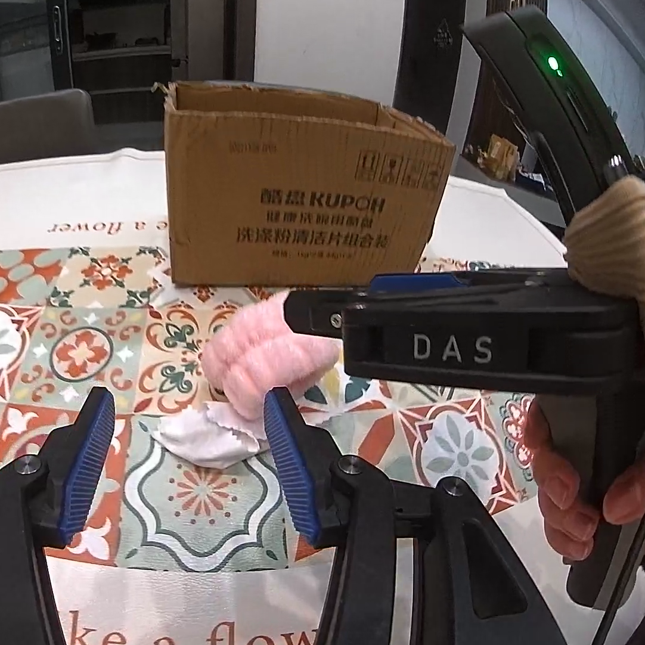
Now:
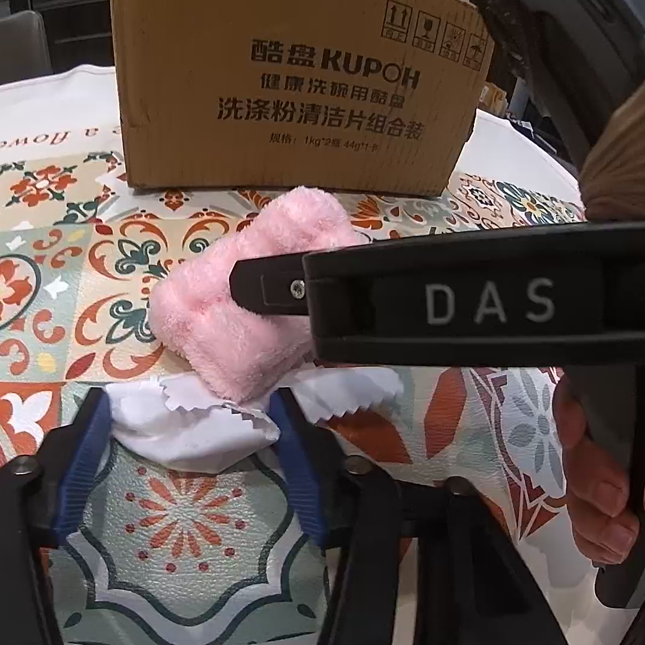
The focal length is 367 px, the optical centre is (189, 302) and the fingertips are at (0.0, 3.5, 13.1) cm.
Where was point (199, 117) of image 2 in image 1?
[223, 239]
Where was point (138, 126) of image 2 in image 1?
[181, 243]
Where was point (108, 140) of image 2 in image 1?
[154, 236]
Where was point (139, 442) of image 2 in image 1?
[179, 448]
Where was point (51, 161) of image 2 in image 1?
[111, 250]
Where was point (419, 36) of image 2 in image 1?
[385, 173]
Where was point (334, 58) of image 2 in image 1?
[318, 198]
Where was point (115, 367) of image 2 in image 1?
[165, 407]
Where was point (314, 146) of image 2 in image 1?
[304, 258]
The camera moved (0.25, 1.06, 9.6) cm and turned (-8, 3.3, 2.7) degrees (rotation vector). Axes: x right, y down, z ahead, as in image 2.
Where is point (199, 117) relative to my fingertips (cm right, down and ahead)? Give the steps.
Match in image 1: (223, 239)
Lens distortion: too large to triangulate
Estimated depth ~ 17.7 cm
Right of the camera ~ 0.5 cm
Down from the camera ~ -9.8 cm
From the fingertips = (right, down, depth) - fingertips = (0.5, -9.8, 17.7) - (0.0, 3.5, 13.1) = (0.5, -13.3, 4.6) cm
Would the fingertips close on that exact spot? no
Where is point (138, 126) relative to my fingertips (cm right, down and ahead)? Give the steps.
Match in image 1: (181, 243)
Lens distortion: too large to triangulate
Estimated depth ~ 17.9 cm
Right of the camera ~ -2.7 cm
Down from the camera ~ -9.4 cm
From the fingertips = (right, down, depth) - fingertips = (-2.7, -9.4, 17.9) - (0.0, 3.5, 13.1) = (-2.7, -12.9, 4.8) cm
Would the fingertips close on that exact spot? no
